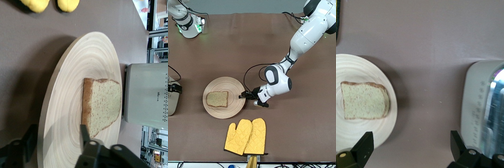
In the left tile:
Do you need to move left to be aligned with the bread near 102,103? No
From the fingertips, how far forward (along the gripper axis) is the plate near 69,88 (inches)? It's 2.0 inches.
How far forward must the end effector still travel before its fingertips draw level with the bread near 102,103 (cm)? About 12.0 centimetres, forward only.
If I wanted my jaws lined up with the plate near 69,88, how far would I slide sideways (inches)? Close to 0.6 inches right.
